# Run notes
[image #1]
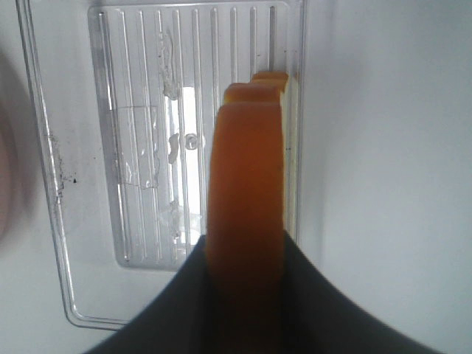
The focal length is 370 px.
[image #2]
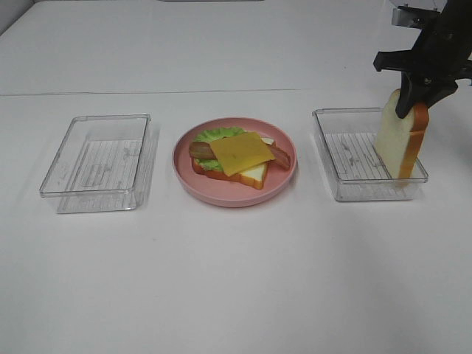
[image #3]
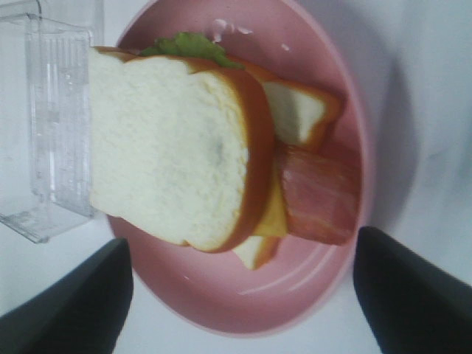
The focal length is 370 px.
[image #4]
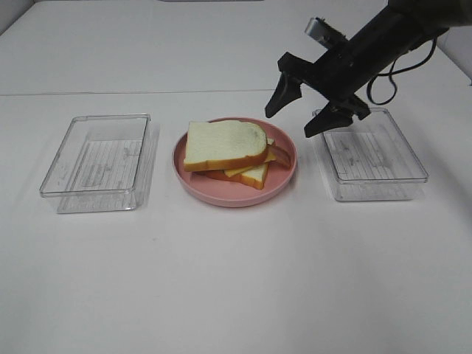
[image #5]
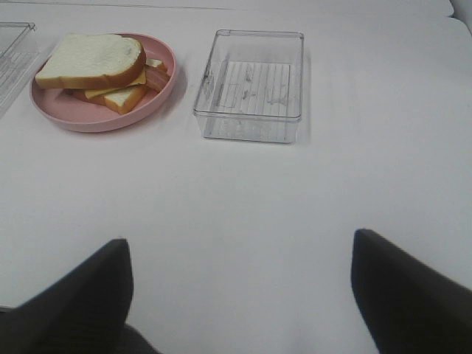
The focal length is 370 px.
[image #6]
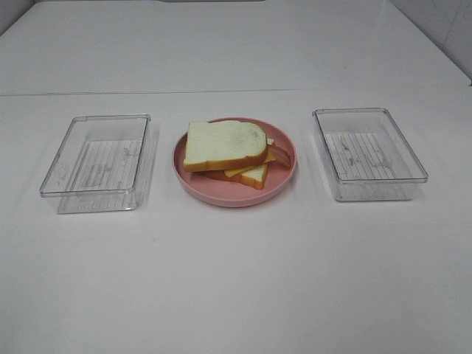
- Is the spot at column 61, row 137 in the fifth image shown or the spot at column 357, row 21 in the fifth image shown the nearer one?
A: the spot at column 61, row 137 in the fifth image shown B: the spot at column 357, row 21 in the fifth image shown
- A
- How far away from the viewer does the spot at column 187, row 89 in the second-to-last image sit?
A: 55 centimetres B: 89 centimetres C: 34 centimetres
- A
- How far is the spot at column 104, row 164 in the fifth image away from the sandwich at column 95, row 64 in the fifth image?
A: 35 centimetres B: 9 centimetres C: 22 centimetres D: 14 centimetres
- D
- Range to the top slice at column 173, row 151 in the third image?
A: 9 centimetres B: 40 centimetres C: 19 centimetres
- C
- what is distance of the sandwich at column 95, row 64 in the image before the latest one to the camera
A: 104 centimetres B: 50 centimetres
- B
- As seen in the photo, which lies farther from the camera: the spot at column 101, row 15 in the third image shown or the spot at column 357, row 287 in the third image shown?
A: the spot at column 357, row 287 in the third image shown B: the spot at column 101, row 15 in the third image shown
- B
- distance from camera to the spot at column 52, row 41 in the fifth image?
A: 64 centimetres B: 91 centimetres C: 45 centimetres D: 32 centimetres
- A
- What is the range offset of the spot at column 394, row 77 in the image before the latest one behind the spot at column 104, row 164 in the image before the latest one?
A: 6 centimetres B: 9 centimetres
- B
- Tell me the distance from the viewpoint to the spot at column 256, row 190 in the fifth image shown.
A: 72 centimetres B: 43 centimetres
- B
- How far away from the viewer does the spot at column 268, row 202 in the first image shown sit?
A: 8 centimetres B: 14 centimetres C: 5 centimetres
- A
